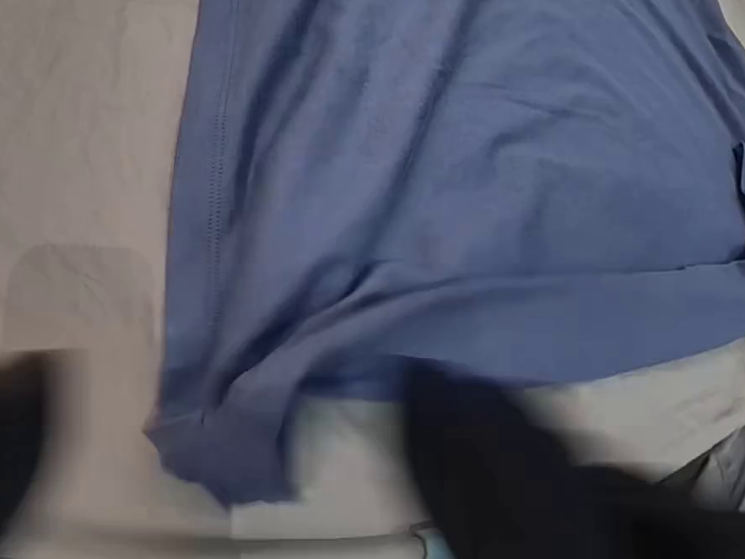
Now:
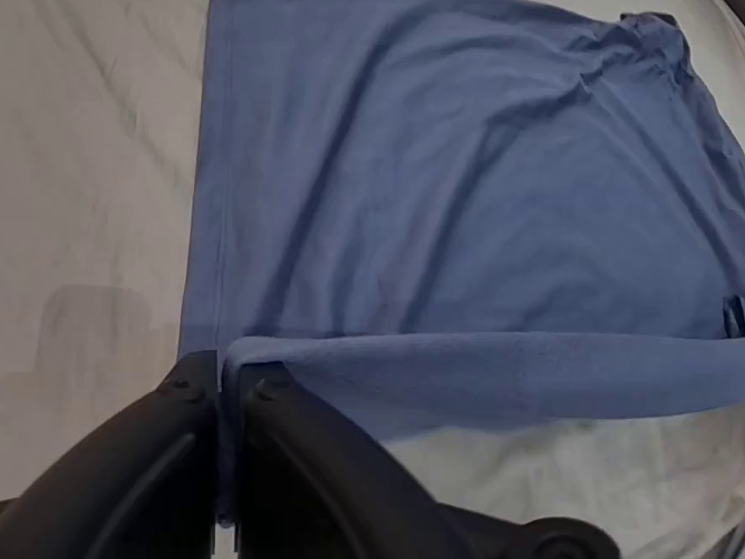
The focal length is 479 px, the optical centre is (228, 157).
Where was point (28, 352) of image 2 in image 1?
[16, 94]
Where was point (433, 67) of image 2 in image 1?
out of view
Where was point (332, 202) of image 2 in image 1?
out of view
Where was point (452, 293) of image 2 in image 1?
[476, 74]
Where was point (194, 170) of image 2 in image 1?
out of view
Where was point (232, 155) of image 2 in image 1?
out of view
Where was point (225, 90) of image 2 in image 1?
out of view
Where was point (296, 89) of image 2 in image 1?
out of view
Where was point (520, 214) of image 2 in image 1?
[535, 26]
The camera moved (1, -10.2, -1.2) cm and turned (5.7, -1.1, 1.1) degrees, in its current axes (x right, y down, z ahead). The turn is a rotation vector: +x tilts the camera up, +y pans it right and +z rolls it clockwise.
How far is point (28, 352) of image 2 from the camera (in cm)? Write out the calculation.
In image 1: (16, 94)
Lens distortion: too large to triangulate
Depth ≈ 21.2 cm
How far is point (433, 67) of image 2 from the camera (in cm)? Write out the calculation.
In image 1: out of view, so can't triangulate
Depth ≈ 35.2 cm
